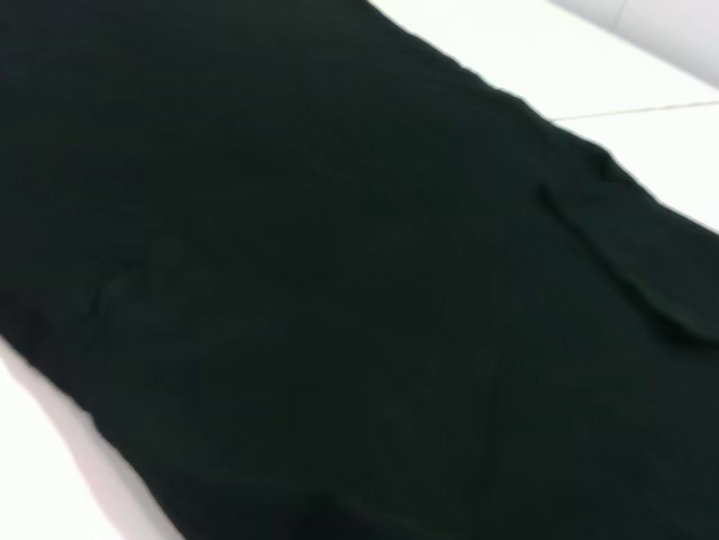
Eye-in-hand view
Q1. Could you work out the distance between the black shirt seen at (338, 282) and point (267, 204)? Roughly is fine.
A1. ~0.08 meters

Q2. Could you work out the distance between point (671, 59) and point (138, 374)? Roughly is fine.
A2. ~0.89 meters

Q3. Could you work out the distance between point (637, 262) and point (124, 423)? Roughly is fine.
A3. ~0.35 meters

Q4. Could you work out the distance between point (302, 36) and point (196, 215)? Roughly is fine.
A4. ~0.32 meters

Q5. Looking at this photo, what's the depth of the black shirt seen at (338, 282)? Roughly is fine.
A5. ~0.36 meters

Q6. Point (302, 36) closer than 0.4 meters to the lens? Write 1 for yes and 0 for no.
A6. 0

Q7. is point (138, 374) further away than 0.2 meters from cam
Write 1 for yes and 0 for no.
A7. 1

